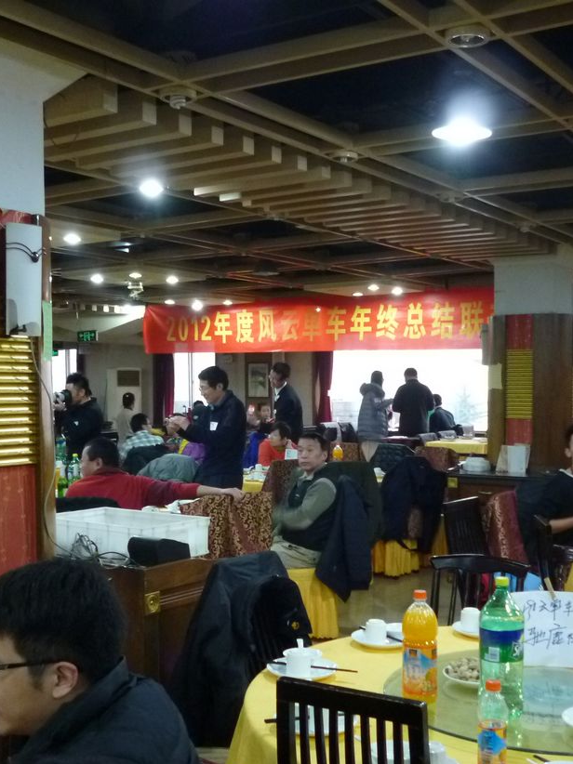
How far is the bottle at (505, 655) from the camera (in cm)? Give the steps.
Edge pixels: (509, 580), (506, 706)
Physical size ≈ 30.6 cm
Size in the image = √((509 - 506)² + (706 - 580)²) = 126 px
Focal length ≈ 960 px
Distance from the camera = focal length × physical size / size in the image = 960 × 30.6 / 126 = 233.1 cm
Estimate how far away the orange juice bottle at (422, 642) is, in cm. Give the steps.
Edge pixels: (419, 589), (419, 701)
Physical size ≈ 28.1 cm
Size in the image = 701 - 589 = 112 px
Distance from the camera = focal length × physical size / size in the image = 960 × 28.1 / 112 = 240.9 cm
